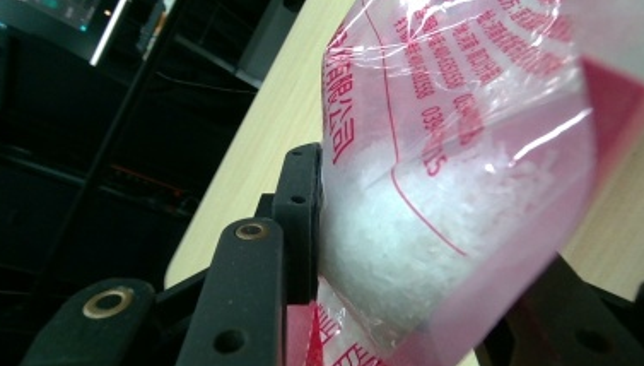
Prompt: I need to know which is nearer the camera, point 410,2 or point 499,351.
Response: point 499,351

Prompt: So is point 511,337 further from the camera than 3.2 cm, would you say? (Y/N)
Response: Y

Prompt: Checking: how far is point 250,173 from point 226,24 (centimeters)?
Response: 115.3

